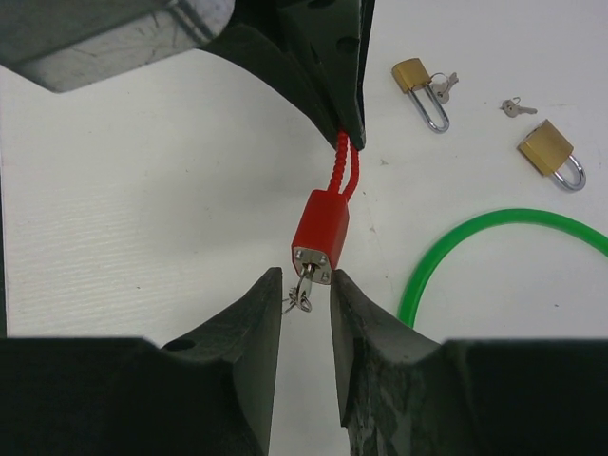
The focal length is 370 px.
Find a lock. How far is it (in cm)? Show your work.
Location: (545, 146)
Edge pixels: (531, 132), (582, 187)
Size in the image = √((582 − 531)² + (187 − 132)²) = 75 px
Physical size ≈ 7.4 cm
Depth = focal length × physical size / size in the image = 370 × 7.4 / 75 = 36.5 cm
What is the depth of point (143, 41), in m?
0.055
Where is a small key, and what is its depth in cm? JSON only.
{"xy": [442, 89], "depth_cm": 34.8}
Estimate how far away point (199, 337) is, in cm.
8.0
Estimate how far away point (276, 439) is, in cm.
22.1
